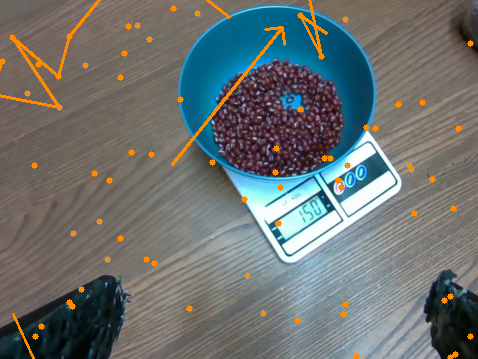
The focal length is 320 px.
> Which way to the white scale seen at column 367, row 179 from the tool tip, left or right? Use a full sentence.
For alignment with the white scale seen at column 367, row 179, the direction of travel is right.
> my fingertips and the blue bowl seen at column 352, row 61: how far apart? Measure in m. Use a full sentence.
The blue bowl seen at column 352, row 61 lies roughly 0.261 m from the fingertips.
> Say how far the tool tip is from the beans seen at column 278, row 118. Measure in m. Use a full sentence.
The straight-line distance between the gripper tips and the beans seen at column 278, row 118 is 0.247 m.
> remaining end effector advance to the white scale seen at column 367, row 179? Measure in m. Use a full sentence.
The fingertips would come level with the white scale seen at column 367, row 179 after a forward move of 0.236 m.
